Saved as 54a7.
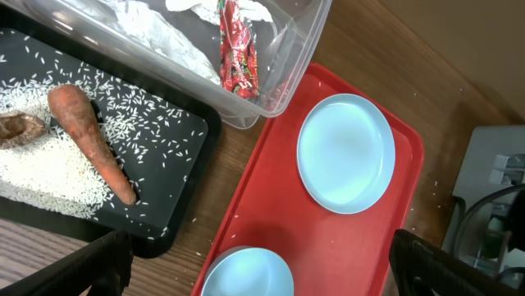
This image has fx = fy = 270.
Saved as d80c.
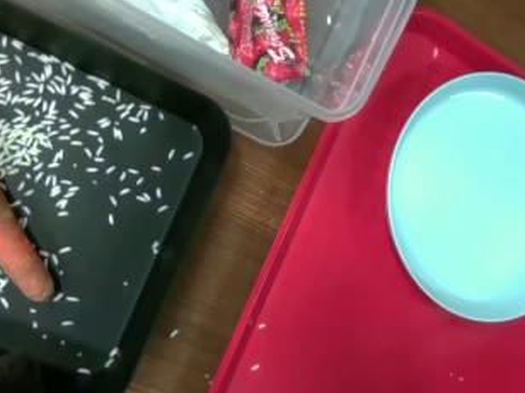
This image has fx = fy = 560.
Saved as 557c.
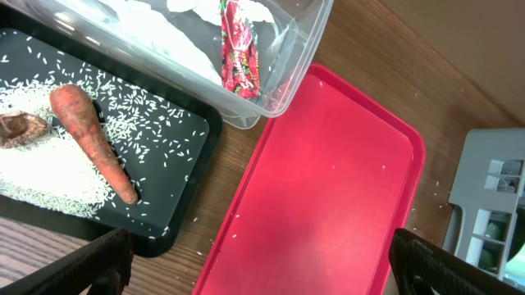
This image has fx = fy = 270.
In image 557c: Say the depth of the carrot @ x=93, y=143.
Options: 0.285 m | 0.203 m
0.285 m

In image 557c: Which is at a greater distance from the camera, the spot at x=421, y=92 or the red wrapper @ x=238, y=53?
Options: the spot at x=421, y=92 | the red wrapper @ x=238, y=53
the spot at x=421, y=92

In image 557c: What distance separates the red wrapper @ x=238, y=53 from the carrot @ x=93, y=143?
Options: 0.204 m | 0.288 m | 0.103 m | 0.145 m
0.204 m

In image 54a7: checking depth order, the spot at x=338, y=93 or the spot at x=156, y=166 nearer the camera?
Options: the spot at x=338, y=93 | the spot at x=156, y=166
the spot at x=156, y=166

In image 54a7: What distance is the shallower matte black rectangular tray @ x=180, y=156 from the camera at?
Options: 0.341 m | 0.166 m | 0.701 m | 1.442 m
0.341 m

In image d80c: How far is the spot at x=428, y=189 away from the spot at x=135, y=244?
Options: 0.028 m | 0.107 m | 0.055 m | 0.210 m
0.210 m

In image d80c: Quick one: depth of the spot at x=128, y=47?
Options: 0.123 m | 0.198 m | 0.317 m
0.317 m

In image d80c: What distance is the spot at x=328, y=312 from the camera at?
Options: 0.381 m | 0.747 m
0.381 m

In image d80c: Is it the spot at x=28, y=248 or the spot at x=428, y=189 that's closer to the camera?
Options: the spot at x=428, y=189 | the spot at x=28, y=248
the spot at x=28, y=248

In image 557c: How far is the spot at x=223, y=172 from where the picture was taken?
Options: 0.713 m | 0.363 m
0.363 m

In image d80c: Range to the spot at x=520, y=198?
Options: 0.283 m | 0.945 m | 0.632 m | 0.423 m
0.423 m

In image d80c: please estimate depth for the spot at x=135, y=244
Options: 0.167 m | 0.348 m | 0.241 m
0.348 m

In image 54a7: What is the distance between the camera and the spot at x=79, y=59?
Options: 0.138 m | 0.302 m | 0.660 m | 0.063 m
0.302 m

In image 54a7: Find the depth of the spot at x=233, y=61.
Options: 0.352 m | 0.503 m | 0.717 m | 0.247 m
0.352 m

